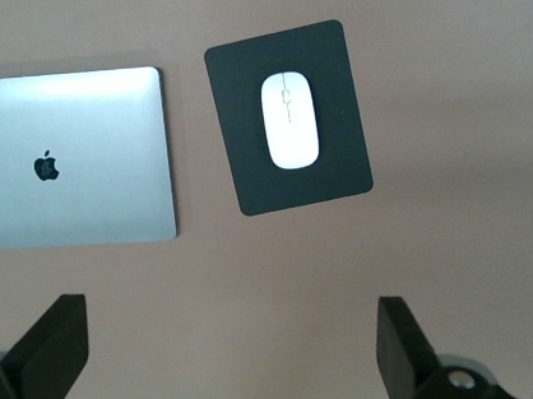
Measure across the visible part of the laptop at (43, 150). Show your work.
Actual size ≈ 20.9 cm
Edges: (37, 77), (51, 244)
Apparent size = sqrt((51 - 37)^2 + (244 - 77)^2) = 168 px
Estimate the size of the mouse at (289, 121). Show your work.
Actual size ≈ 11.2 cm
Edges: (282, 73), (297, 169)
Apparent size = sqrt((297 - 282)^2 + (169 - 73)^2) = 97 px
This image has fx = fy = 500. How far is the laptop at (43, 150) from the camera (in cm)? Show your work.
Distance from the camera = focal length * actual size / apparent size = 500 * 20.9 / 168 = 62.2 cm
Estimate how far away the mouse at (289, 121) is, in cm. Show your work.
Distance from the camera = focal length * actual size / apparent size = 500 * 11.2 / 97 = 57.7 cm
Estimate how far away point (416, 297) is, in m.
0.617
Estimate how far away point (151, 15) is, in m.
0.576
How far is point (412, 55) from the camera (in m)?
0.572
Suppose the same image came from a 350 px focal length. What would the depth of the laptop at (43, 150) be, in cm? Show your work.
Distance from the camera = focal length * actual size / apparent size = 350 * 20.9 / 168 = 43.5 cm
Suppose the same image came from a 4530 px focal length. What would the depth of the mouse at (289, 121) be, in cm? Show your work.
Distance from the camera = focal length * actual size / apparent size = 4530 * 11.2 / 97 = 523.1 cm
